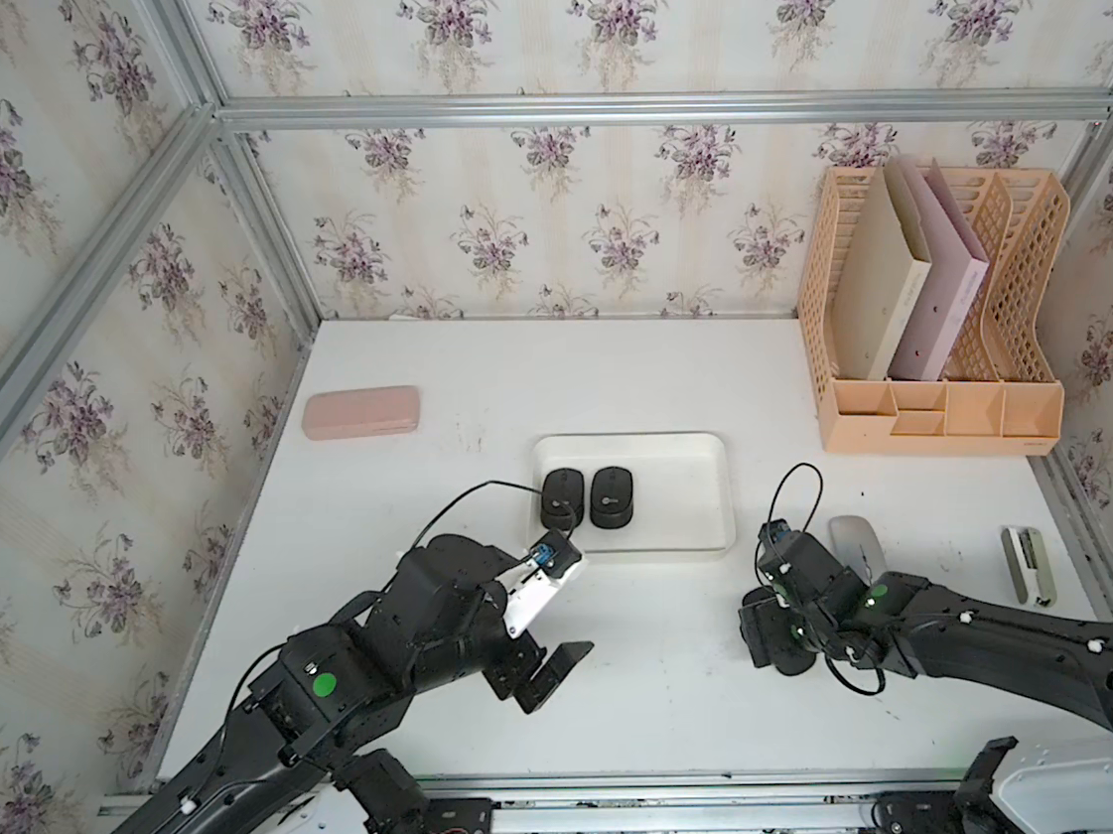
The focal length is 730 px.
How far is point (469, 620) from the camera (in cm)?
54.9
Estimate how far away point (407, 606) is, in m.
0.52
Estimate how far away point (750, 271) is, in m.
1.21
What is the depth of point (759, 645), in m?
0.80
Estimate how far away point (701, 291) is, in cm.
123.5
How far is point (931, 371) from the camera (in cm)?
101.6
